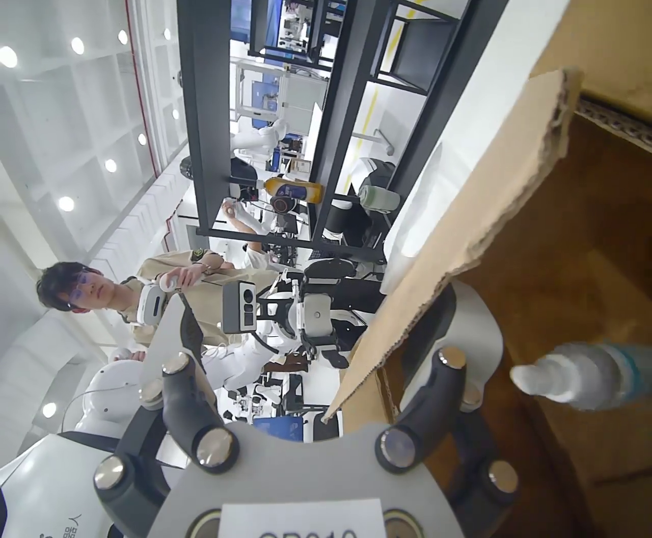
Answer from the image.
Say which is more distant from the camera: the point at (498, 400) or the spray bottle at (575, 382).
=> point at (498, 400)
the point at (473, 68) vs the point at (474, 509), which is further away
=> point at (473, 68)
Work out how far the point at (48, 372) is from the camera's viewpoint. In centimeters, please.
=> 311.6
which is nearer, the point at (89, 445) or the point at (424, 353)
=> point at (424, 353)
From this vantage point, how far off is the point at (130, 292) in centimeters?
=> 88.1
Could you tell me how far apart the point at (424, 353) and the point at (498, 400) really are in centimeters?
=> 22.3
